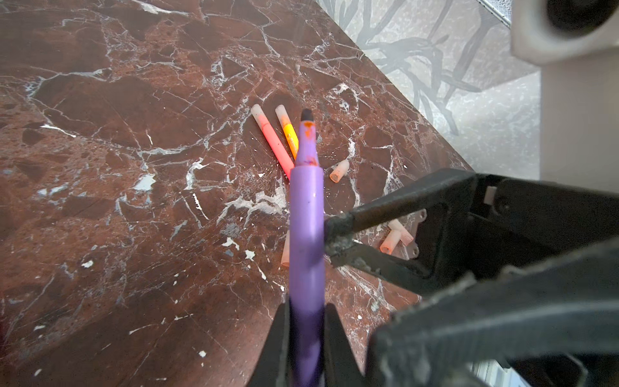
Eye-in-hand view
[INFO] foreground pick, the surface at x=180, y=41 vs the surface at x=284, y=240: surface at x=284, y=240
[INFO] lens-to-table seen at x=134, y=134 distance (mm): 236
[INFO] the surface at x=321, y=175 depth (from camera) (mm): 95
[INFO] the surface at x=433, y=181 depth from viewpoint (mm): 108
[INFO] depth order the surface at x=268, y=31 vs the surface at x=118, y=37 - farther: surface at x=268, y=31
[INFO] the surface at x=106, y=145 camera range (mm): 220
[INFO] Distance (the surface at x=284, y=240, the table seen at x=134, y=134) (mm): 196
